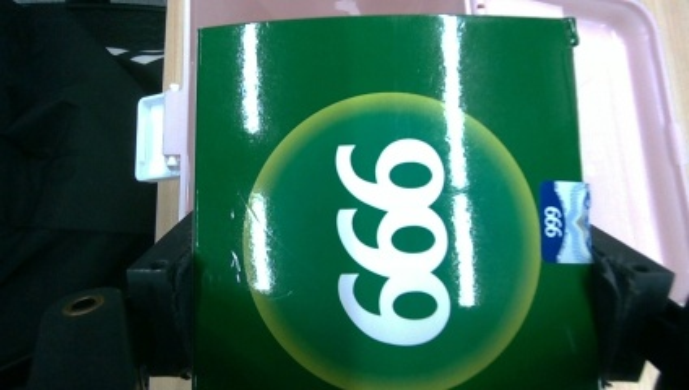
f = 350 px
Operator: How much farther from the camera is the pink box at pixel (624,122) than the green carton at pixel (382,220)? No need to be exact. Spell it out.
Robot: eight inches
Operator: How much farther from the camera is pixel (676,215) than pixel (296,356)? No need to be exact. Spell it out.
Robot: seven inches
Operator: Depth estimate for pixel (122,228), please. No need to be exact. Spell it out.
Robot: eleven inches
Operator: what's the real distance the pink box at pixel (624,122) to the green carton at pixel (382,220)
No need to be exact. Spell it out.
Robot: twelve inches
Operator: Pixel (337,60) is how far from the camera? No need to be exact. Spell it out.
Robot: three inches
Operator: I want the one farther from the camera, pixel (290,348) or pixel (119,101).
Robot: pixel (119,101)
